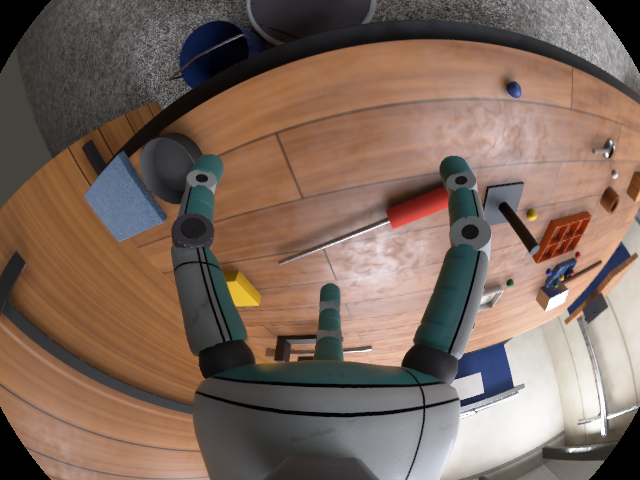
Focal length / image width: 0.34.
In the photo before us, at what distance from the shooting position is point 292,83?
0.229m

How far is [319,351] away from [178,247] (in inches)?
3.33

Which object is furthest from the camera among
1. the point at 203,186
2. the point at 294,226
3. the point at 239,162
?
the point at 294,226

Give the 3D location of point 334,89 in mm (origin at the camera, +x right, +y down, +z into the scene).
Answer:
(19, -194, 234)

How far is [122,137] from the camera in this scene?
2.265 feet

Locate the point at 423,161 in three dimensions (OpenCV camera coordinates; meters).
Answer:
(0.160, -0.122, 0.296)

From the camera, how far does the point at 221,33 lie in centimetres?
64.2

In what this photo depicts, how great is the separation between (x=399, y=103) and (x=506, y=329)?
139.0cm

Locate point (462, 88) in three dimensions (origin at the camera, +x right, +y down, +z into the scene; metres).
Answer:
(0.199, -0.212, 0.205)

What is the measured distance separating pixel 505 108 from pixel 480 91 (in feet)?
0.193

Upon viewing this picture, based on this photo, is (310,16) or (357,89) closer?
(357,89)

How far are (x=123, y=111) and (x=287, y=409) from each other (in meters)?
1.875

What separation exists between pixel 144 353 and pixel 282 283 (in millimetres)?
847

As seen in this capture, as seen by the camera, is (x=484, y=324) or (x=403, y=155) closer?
(x=403, y=155)

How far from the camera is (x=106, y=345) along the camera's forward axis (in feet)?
1.654

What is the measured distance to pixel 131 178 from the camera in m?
0.302

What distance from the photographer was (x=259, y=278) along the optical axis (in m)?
0.531

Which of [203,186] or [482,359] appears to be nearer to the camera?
[203,186]

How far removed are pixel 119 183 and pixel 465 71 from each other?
2.107 ft

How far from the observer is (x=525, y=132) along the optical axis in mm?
221

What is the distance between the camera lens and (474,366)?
2160mm

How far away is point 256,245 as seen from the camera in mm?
445

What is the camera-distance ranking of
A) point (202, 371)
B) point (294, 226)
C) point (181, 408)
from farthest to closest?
point (181, 408), point (294, 226), point (202, 371)
